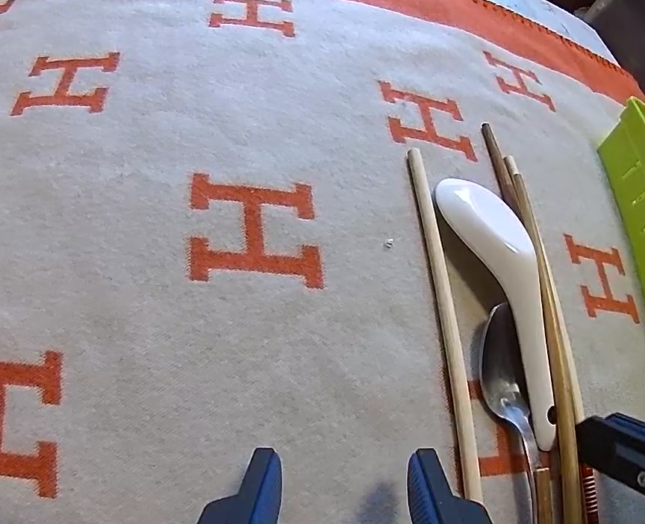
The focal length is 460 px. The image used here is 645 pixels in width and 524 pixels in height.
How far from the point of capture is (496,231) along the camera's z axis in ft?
0.574

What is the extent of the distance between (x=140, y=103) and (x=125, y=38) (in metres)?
0.057

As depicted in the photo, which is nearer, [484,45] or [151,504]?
[151,504]

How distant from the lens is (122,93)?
18.6 cm

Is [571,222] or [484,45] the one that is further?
[484,45]

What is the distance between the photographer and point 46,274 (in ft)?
0.457

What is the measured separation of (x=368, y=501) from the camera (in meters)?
0.130

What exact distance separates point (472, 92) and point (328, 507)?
0.235 metres

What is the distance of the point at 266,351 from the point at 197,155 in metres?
0.085

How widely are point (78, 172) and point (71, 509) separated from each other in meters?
0.123

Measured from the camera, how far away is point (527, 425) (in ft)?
0.507

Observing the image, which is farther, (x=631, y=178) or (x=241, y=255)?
(x=631, y=178)

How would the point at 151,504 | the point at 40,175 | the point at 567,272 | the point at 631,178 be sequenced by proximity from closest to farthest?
the point at 151,504 → the point at 40,175 → the point at 567,272 → the point at 631,178

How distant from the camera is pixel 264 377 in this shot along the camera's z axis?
142mm

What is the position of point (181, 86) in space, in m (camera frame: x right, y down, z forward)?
(-0.064, -0.083, 0.195)

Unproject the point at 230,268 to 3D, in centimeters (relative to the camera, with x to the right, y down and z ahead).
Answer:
(-3.2, 0.2, 15.8)

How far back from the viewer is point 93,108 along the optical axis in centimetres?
17.8

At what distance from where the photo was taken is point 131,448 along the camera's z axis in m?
0.121

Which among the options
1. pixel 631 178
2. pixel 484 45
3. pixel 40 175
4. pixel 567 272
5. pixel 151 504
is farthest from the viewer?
pixel 484 45

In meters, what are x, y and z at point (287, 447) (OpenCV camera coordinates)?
(-0.011, 0.057, 0.133)

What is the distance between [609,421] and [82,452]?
0.184 meters

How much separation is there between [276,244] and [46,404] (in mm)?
97

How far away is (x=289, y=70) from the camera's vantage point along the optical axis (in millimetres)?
217
